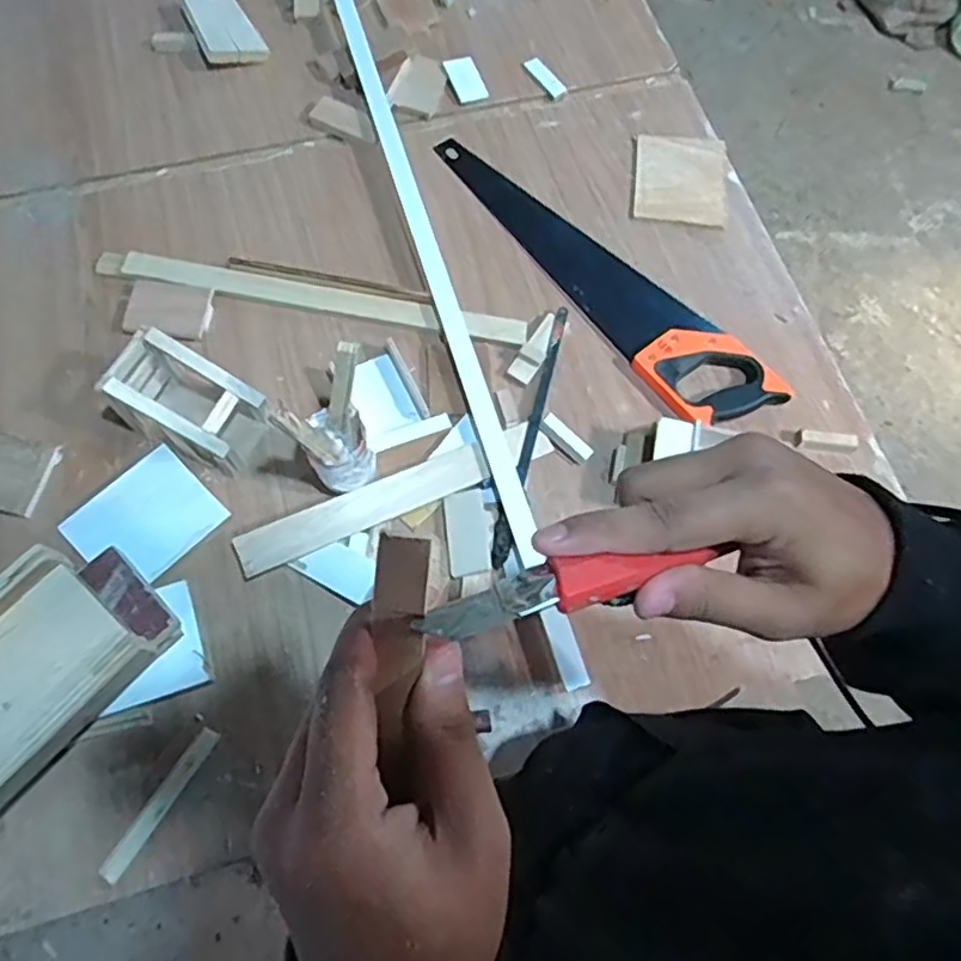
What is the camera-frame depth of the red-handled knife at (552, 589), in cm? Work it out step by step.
Opposite edges: (412, 628), (729, 547)
Actual size across the line of sight ≈ 11.5 cm
Apparent size = √((729 - 412)² + (628 - 547)²) = 327 px
Focal length ≈ 710 px
Depth = focal length · actual size / apparent size = 710 · 11.5 / 327 = 25.0 cm
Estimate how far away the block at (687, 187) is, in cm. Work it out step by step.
Opposite edges: (633, 171), (731, 171)
Actual size across the line of sight ≈ 12.6 cm
Apparent size = 731 - 633 = 98 px
Depth = focal length · actual size / apparent size = 710 · 12.6 / 98 = 91.3 cm
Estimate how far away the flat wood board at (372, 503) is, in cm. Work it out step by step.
Opposite edges: (237, 561), (479, 462)
Actual size across the line of sight ≈ 26.6 cm
Apparent size = √((479 - 237)² + (561 - 462)²) = 261 px
Depth = focal length · actual size / apparent size = 710 · 26.6 / 261 = 72.4 cm
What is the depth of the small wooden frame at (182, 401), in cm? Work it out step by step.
Opposite edges: (110, 365), (263, 458)
Actual size across the line of sight ≈ 18.2 cm
Apparent size = √((263 - 110)² + (458 - 365)²) = 179 px
Depth = focal length · actual size / apparent size = 710 · 18.2 / 179 = 72.2 cm
